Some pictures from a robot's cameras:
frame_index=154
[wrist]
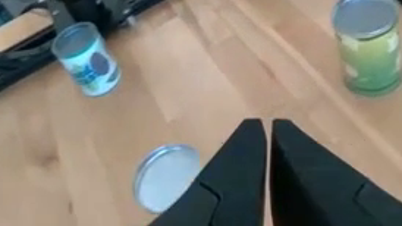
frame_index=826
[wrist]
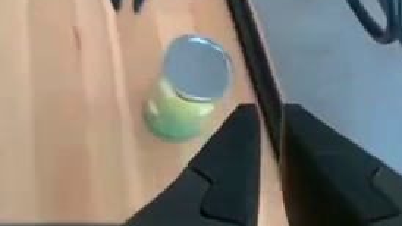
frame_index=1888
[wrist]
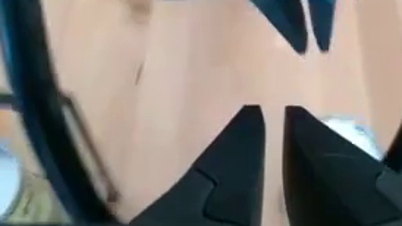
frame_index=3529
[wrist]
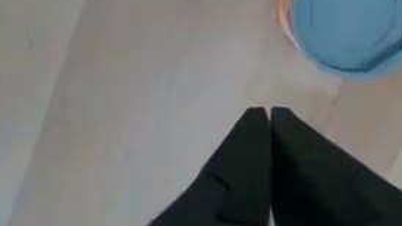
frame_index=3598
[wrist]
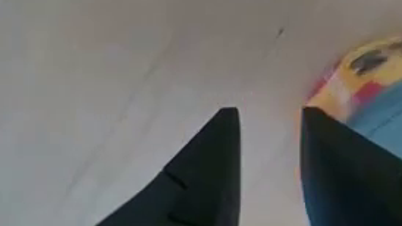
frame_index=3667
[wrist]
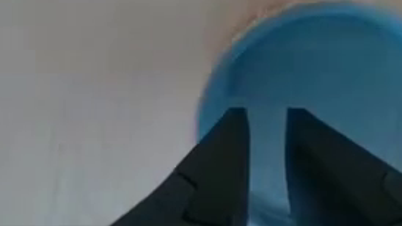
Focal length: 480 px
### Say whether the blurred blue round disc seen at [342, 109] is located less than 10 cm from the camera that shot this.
no

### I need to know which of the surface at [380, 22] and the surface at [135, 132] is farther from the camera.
the surface at [135, 132]

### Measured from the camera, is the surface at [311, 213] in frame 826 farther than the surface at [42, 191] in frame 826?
no

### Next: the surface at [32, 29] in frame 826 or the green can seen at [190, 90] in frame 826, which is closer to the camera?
the green can seen at [190, 90] in frame 826

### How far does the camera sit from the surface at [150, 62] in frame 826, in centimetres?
53.1 cm

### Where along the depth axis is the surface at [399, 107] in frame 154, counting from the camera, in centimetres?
50.1 cm

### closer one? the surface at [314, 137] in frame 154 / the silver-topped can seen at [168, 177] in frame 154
the silver-topped can seen at [168, 177] in frame 154

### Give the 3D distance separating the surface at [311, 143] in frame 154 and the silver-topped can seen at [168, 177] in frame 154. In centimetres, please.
35.1 cm

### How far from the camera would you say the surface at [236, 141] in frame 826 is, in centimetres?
8.7 cm

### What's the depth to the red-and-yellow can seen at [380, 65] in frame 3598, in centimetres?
12.6 cm

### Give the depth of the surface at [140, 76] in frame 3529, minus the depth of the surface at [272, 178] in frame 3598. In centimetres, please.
9.8 cm

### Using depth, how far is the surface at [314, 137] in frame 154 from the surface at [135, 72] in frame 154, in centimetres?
28.8 cm

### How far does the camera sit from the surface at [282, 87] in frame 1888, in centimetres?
49.2 cm

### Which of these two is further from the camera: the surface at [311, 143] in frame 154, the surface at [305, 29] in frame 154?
the surface at [305, 29] in frame 154

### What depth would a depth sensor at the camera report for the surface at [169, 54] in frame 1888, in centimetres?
51.5 cm

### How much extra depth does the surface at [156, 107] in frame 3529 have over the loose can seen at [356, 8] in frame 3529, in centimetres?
4.4 cm

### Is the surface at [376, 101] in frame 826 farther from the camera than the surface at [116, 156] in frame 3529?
yes

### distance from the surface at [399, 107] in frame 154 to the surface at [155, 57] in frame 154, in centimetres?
34.7 cm

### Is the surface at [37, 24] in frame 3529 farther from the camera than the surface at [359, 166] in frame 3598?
yes

